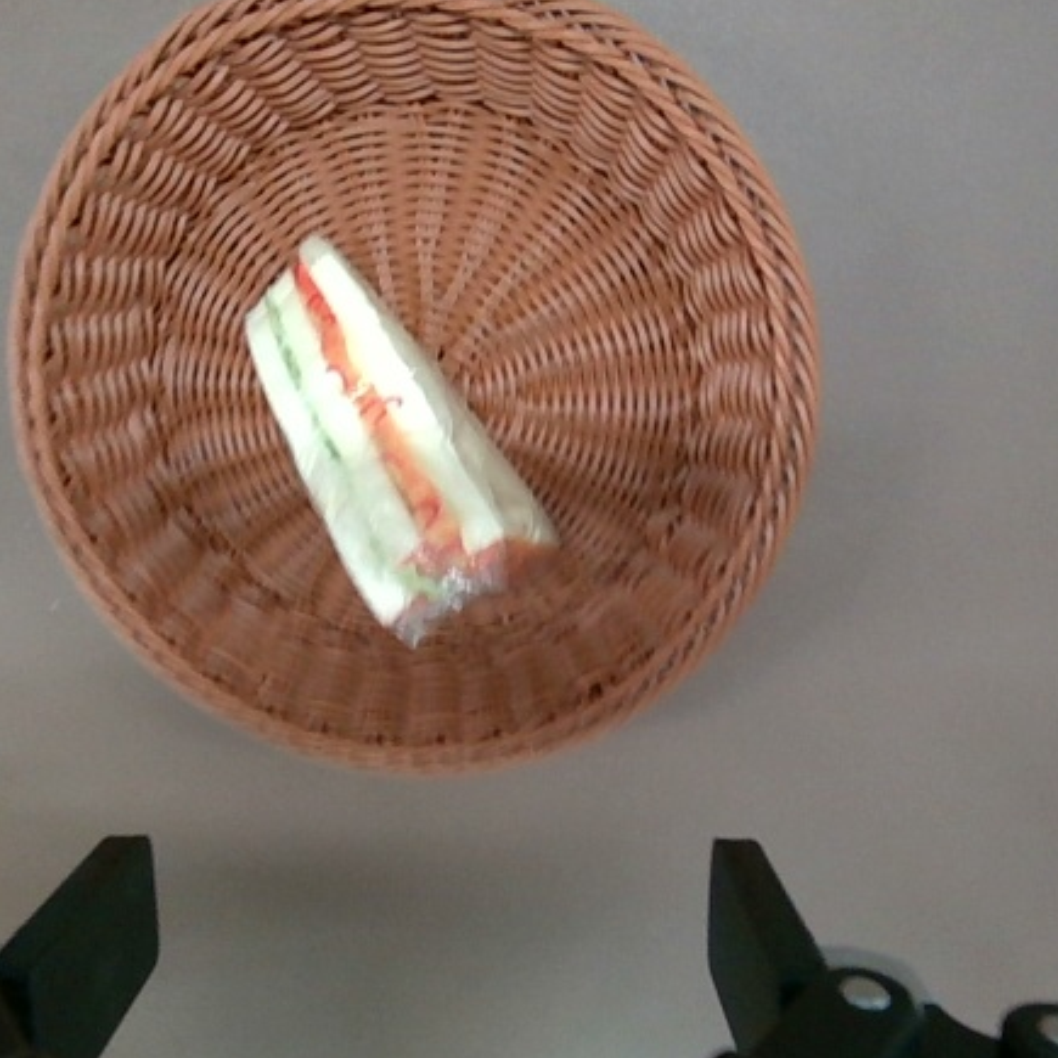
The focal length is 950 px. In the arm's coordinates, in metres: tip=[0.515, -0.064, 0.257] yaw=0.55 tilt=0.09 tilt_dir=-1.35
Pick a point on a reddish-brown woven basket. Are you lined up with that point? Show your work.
Reddish-brown woven basket: at (555, 203)
Going straight down, the gripper lands at: (494, 528)
Gap right in the picture: about 0.026 m
Gap up in the picture: about 0.131 m
Picture right, in the arm's axes = (cos(yaw), sin(yaw)) = (cos(0.55), sin(0.55)) = (0.853, 0.523)
Picture up, in the arm's axes = (-sin(yaw), cos(yaw)) = (-0.523, 0.853)
Move = gap right * picture right + gap up * picture up = 0.026 * (0.853, 0.523) + 0.131 * (-0.523, 0.853) = (-0.046, 0.125) m
Goal = tip + move = (0.515, -0.064) + (-0.046, 0.125) = (0.469, 0.061) m
Distance to move = sqrt((-0.046)^2 + 0.125^2) = 0.133 m
Lined up (within 0.02 m)? 0.133 >= 0.02, so no
